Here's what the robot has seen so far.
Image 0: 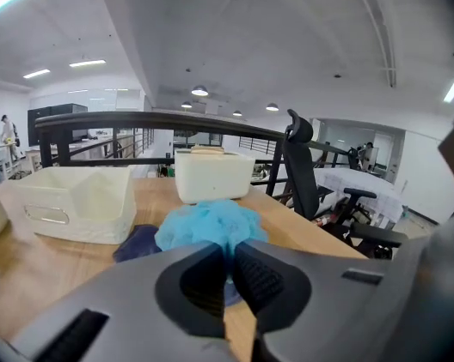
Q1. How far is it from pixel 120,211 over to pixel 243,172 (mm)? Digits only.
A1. 292

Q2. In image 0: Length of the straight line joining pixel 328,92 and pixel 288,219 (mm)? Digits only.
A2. 4848

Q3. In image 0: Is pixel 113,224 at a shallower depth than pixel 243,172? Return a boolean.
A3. True

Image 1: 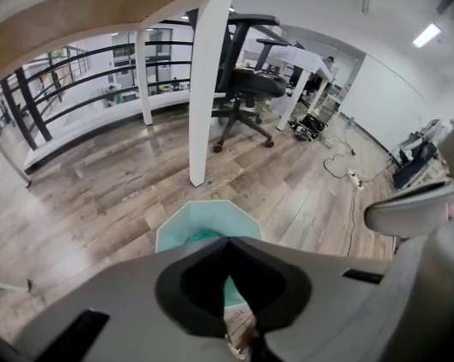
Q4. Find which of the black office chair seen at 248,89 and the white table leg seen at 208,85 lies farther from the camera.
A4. black office chair

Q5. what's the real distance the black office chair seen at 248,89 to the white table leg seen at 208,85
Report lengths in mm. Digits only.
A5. 368

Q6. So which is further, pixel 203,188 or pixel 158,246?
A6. pixel 203,188

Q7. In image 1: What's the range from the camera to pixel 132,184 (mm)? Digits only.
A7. 561

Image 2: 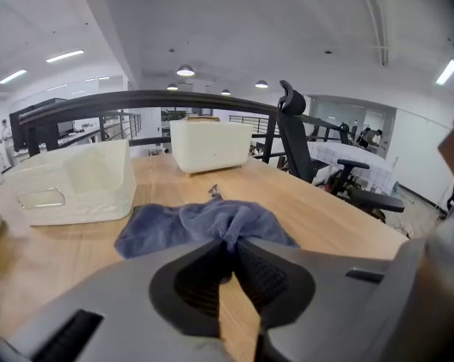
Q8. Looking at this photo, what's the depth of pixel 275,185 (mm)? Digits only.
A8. 314

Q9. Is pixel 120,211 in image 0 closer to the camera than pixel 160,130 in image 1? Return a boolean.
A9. True

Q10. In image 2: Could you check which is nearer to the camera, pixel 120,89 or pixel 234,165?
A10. pixel 234,165

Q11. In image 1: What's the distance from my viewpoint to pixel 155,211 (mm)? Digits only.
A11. 515

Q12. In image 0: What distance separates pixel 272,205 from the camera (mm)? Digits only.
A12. 387

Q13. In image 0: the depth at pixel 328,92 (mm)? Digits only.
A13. 2909

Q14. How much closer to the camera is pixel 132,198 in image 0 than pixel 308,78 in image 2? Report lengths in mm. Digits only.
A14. 3075

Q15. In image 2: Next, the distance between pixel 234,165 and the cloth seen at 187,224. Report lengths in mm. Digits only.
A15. 242

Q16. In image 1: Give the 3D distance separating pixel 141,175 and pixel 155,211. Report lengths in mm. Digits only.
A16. 228

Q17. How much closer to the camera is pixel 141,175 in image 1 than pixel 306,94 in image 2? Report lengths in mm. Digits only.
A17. 3190

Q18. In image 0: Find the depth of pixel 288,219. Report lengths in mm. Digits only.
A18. 322

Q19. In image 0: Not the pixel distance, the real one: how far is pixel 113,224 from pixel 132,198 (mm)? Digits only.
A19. 68

